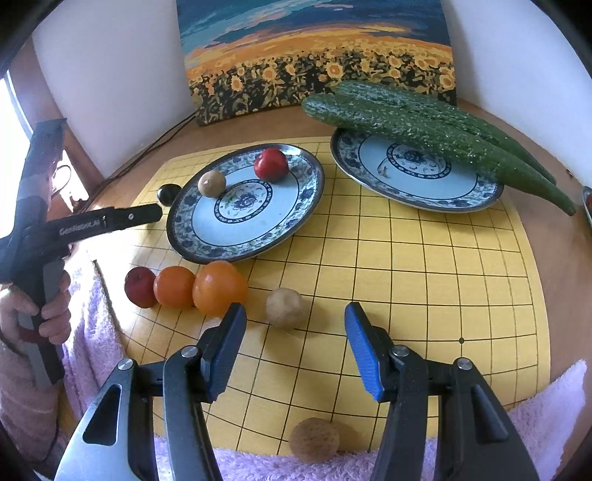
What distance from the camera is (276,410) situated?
0.331ft

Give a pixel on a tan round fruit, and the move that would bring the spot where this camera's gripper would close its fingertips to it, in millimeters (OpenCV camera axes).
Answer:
(285,308), offset (-7, -5, -14)

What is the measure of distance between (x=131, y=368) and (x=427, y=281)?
0.16 m

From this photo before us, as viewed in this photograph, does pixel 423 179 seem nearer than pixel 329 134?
Yes

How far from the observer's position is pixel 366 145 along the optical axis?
0.21 m

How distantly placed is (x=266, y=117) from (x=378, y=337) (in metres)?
0.36

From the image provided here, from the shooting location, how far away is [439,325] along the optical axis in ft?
0.36

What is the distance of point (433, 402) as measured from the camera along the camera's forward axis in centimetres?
8.5

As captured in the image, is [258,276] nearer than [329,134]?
Yes

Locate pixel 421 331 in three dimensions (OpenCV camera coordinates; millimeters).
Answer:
(72, 48, 110)

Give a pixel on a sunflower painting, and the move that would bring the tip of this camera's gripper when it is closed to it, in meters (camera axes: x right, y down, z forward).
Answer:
(315, 67), offset (0.029, -0.333, 0.156)

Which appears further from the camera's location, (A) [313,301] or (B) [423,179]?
(B) [423,179]

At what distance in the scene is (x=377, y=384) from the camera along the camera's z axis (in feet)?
0.20

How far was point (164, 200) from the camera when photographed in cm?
20.2

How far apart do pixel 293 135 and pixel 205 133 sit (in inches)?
7.49

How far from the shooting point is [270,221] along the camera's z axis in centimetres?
17.4

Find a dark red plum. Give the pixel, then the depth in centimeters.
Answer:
(140,287), 13.8 centimeters

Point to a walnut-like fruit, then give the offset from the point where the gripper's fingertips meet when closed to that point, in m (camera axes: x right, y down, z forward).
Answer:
(315,439), offset (0.007, 0.047, -0.056)

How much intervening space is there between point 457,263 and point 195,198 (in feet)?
0.77

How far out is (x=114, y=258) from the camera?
8.04 inches

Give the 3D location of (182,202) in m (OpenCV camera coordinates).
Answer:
(-0.113, -0.045, 0.202)
